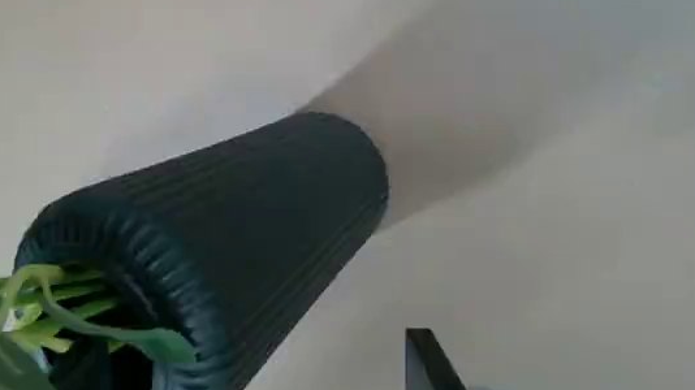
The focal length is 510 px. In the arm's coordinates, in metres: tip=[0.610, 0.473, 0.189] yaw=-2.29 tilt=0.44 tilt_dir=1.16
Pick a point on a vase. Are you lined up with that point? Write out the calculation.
Vase: at (281, 215)
Going straight down, the gripper lands at: (318, 267)
Offset right in the image: about -0.014 m
Offset up in the image: about 0.021 m
Image right, in the arm's axes = (cos(yaw), sin(yaw)) = (cos(-2.29), sin(-2.29)) = (-0.659, -0.752)
Image up, in the arm's axes = (-sin(yaw), cos(yaw)) = (0.752, -0.659)
Move = offset right * image right + offset up * image up = -0.014 * (-0.659, -0.752) + 0.021 * (0.752, -0.659) = (0.025, -0.003) m
Target = tip + move = (0.610, 0.473) + (0.025, -0.003) = (0.635, 0.470) m
Length of the move = sqrt(0.025^2 + (-0.003)^2) = 0.025 m
Lined up (within 0.02 m)? 0.025 >= 0.02, so no
